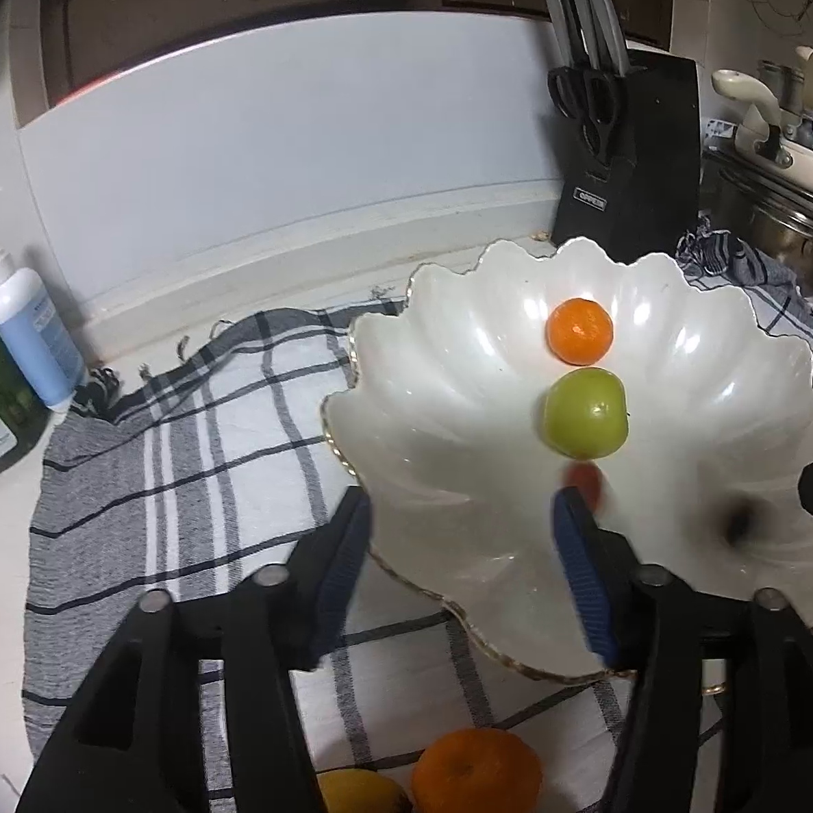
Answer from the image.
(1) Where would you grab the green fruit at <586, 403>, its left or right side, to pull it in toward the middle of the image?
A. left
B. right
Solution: A
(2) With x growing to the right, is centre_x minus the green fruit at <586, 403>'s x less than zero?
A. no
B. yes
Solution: B
